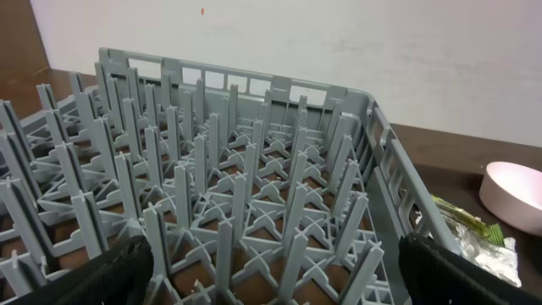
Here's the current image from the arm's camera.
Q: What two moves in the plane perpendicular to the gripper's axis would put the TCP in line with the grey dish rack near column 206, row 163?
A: 75mm left, 75mm down.
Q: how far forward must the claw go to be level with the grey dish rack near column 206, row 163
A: 202mm.
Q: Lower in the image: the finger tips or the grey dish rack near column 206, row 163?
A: The finger tips.
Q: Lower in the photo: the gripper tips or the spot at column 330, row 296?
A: The spot at column 330, row 296.
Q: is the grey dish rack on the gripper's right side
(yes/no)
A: No.
